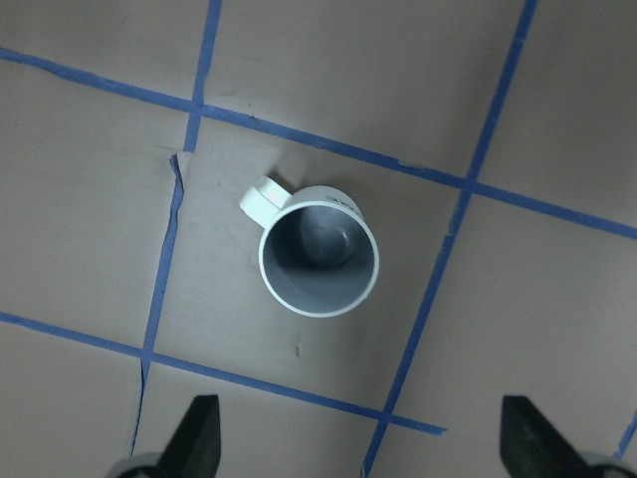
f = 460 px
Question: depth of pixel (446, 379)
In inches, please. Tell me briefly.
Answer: Pixel (446, 379) appears at a camera distance of 17.6 in.

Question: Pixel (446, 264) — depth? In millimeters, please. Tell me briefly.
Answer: The z-distance from the camera to pixel (446, 264) is 417 mm.

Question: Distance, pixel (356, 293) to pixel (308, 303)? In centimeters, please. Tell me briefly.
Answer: The Euclidean distance from pixel (356, 293) to pixel (308, 303) measures 3.7 cm.

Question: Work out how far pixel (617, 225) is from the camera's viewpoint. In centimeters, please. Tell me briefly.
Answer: Measured from the camera, pixel (617, 225) is 40.5 cm away.

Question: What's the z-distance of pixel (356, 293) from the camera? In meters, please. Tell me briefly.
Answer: From the viewpoint of this photo, pixel (356, 293) is 0.332 m away.

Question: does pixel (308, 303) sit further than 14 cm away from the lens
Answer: Yep.

